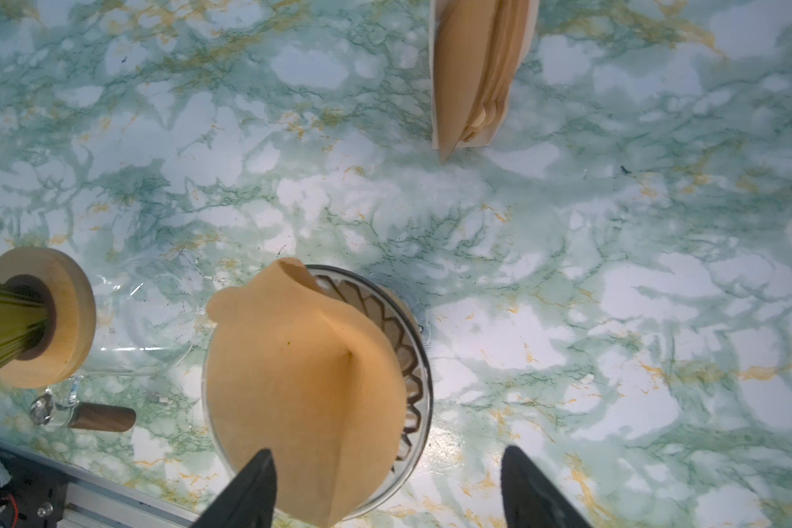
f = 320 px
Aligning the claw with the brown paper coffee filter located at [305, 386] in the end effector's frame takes 4 centimeters left and 4 centimeters down.
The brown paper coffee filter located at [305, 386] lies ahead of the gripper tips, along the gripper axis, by 7 centimeters.
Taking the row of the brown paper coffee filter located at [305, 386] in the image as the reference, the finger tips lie below it.
